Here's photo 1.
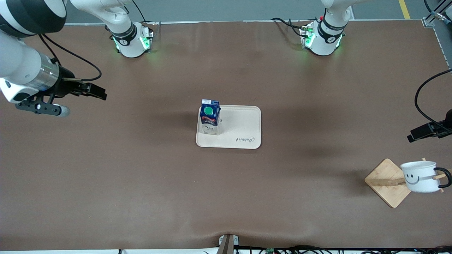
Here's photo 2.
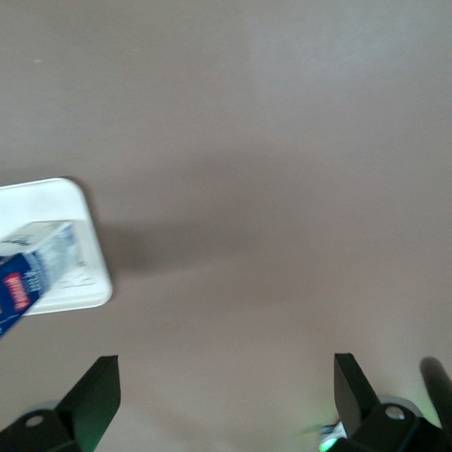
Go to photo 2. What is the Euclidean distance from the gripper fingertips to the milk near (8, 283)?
37.8cm

